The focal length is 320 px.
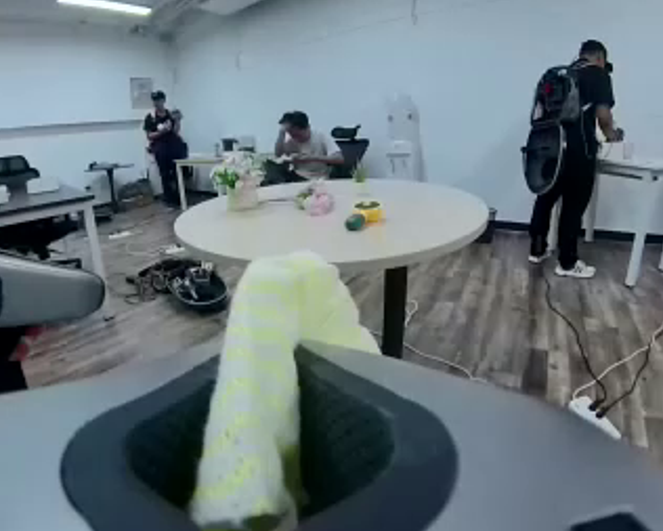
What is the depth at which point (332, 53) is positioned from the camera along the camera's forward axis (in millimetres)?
3260

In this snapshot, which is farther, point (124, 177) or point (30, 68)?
point (124, 177)

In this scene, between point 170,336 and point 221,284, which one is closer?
point 170,336

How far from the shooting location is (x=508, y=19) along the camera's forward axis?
231.7cm

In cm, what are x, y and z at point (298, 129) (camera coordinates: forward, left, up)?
(253.6, 25.5, 115.8)

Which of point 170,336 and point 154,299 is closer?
point 170,336

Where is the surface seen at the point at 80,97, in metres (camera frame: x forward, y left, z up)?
(3.480, 3.879, 2.474)

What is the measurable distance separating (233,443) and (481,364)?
5.273 ft

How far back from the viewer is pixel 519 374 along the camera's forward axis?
4.500ft

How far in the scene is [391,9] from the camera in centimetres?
275.4

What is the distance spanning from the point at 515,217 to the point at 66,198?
3.65 m

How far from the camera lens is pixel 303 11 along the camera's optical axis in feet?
10.49

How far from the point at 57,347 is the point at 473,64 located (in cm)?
400.8

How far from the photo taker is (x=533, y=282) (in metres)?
2.11

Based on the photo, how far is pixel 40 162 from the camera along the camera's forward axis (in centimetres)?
326.5

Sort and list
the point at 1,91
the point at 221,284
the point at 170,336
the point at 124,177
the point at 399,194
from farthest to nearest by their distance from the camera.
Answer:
the point at 124,177, the point at 1,91, the point at 221,284, the point at 170,336, the point at 399,194

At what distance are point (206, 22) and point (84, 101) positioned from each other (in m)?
2.48

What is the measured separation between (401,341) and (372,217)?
60.2 centimetres

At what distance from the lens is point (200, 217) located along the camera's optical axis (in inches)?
38.95

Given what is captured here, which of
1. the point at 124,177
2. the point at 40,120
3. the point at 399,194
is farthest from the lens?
the point at 124,177

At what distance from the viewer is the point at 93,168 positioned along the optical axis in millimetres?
3939

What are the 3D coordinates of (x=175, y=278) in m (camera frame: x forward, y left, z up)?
(2.076, 1.079, -0.124)

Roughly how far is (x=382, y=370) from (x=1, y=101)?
5436 mm
